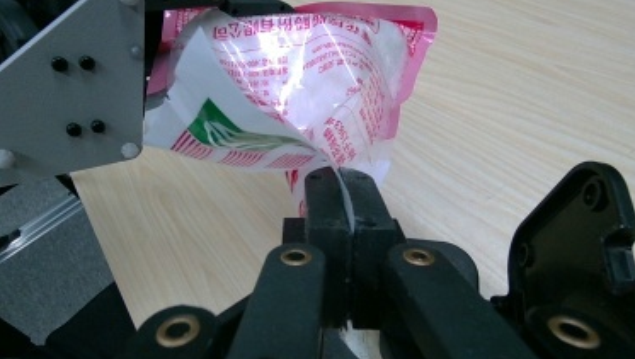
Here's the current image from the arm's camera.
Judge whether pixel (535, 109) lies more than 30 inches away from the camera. no
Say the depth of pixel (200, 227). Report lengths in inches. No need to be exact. approx. 13 inches
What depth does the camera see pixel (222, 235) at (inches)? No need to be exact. approx. 12 inches
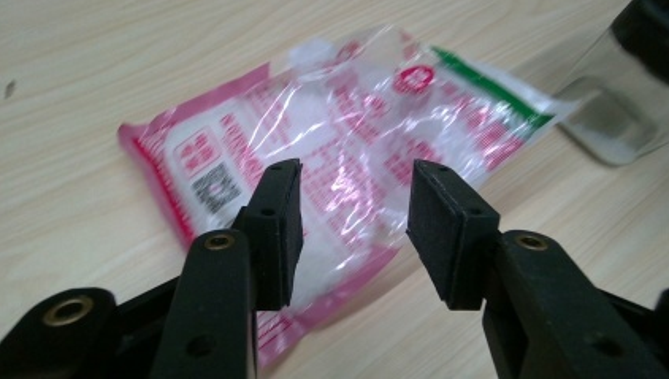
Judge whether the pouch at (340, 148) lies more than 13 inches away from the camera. no
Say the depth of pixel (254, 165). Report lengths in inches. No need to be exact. approx. 7 inches
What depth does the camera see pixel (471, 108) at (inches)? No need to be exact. approx. 8 inches
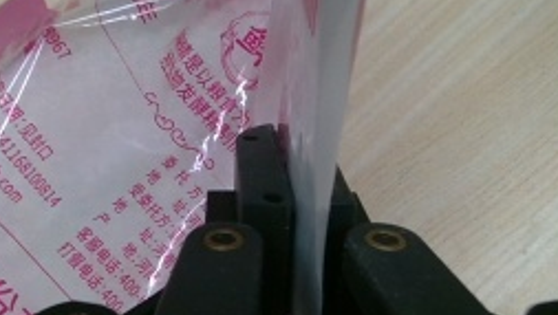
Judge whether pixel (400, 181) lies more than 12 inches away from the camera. no
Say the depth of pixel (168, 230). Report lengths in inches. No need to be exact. approx. 5 inches
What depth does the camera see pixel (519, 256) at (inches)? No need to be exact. approx. 6 inches
